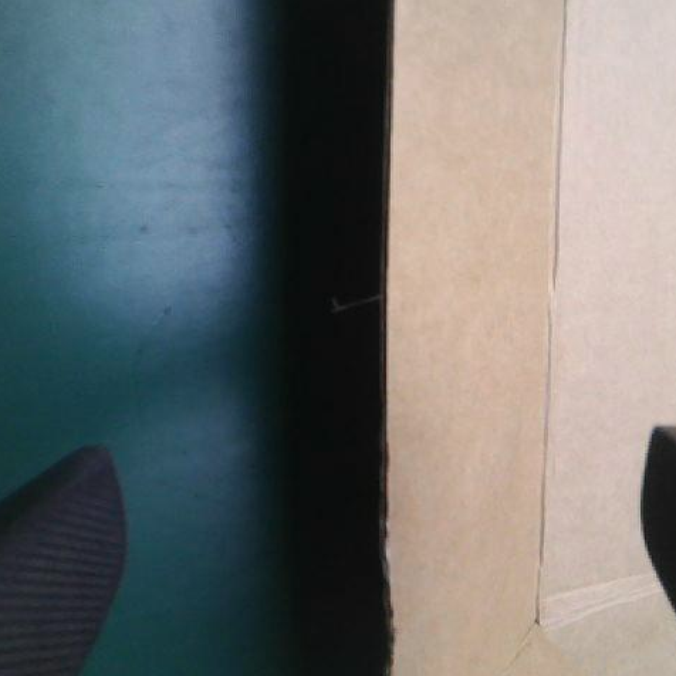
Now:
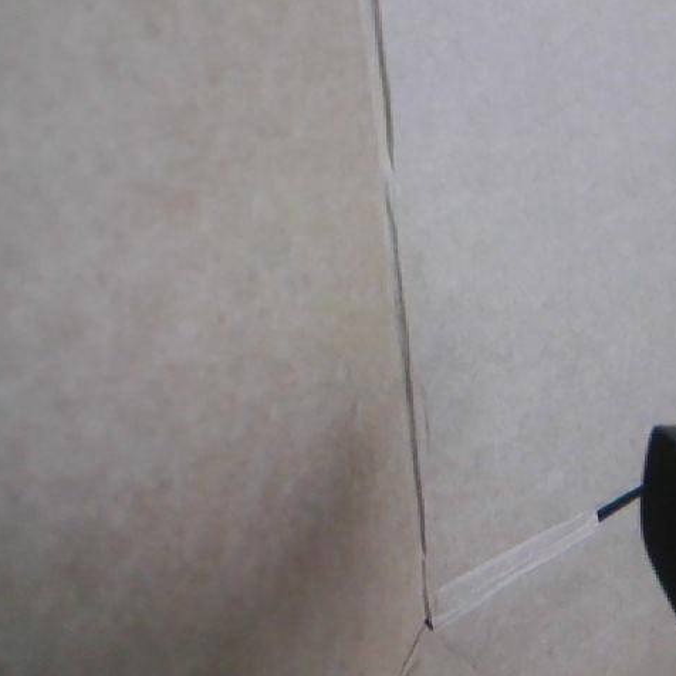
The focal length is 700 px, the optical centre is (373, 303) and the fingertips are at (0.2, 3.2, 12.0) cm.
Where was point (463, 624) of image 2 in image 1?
[561, 633]
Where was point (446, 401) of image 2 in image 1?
[568, 454]
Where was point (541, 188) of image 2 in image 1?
[643, 320]
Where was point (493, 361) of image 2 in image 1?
[603, 430]
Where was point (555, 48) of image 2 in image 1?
[659, 234]
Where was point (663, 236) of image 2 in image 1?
out of view
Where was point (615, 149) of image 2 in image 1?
out of view
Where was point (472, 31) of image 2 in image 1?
[610, 218]
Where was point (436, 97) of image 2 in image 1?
[584, 252]
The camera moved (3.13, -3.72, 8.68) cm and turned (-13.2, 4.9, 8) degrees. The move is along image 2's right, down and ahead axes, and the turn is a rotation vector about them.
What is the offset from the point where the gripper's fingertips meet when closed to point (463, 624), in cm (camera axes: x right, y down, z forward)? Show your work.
In image 1: (561, 633)
Lens distortion: small
With the camera's turn undone = (561, 633) rotated by (13.2, -4.9, -8) degrees = (516, 426)
Parallax in y = 426 - 624 = -198 px
Pixels from centre = 426 - 303 = 123 px
Depth = (focal length * move down - pixels from centre * move ahead) / parallax = (700 * (-3.72) - 123 * 8.68) / (-198) = (-2604 - 1067.64) / (-198) = -3671.64 / (-198) = 18.5 cm
Right of the camera = (x - centre x) * depth / focal length = (463 - 373) * 18.5 / 700 = 2.4 cm
Down from the camera = (y - centre y) * depth / focal length = (624 - 303) * 18.5 / 700 = 8.5 cm
Offset = (right, down, depth) - fingertips = (2.4, 8.5, 18.5) - (0.2, 3.2, 12.0) = (2.2, 5.3, 6.5) cm
Between the fingers? no
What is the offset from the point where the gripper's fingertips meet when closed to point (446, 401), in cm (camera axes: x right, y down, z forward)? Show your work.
In image 1: (568, 454)
Lens distortion: small
With the camera's turn undone = (568, 454) rotated by (13.2, -4.9, -8) degrees = (509, 266)
Parallax in y = 266 - 401 = -135 px
Pixels from centre = 266 - 303 = -37 px
Depth = (focal length * move down - pixels from centre * move ahead) / parallax = (700 * (-3.72) - (-37) * 8.68) / (-135) = (-2604 - (-321.16)) / (-135) = -2282.84 / (-135) = 16.9 cm
Right of the camera = (x - centre x) * depth / focal length = (446 - 373) * 16.9 / 700 = 1.8 cm
Down from the camera = (y - centre y) * depth / focal length = (401 - 303) * 16.9 / 700 = 2.4 cm
Offset = (right, down, depth) - fingertips = (1.8, 2.4, 16.9) - (0.2, 3.2, 12.0) = (1.6, -0.8, 4.9) cm
Between the fingers? no
